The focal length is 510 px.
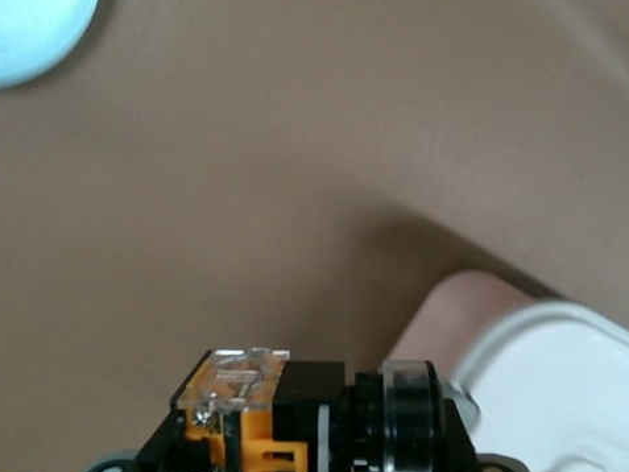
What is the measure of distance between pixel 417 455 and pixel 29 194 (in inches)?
14.92

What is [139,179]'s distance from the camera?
408 mm

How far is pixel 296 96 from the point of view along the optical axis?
15.91 inches

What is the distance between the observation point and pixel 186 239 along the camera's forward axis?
0.426m

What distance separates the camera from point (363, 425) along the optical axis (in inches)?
4.93

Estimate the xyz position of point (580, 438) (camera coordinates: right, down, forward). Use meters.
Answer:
(0.188, 0.143, 0.344)

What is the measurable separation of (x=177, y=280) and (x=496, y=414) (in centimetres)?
27.0

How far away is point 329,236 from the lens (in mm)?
440

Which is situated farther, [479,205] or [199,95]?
[479,205]

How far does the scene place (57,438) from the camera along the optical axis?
0.463 m

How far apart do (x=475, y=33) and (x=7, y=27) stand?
34.2 centimetres

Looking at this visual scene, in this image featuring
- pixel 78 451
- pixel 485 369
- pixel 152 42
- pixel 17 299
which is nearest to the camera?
pixel 485 369

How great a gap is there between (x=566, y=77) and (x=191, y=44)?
310 millimetres

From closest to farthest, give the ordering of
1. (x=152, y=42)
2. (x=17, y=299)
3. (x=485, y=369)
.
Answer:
1. (x=485, y=369)
2. (x=152, y=42)
3. (x=17, y=299)

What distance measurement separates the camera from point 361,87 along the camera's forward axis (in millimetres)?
408

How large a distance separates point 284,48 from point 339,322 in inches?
9.37

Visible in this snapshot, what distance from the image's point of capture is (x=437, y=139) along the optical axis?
42.8 centimetres

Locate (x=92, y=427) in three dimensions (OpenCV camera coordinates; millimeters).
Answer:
(-197, 172, 465)

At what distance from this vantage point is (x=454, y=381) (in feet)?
1.064

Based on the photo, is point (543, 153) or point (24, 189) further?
point (543, 153)

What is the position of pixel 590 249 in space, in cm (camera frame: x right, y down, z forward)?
(26.7, 1.3, 47.6)

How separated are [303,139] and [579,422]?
292 millimetres

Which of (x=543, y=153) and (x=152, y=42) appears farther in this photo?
(x=543, y=153)
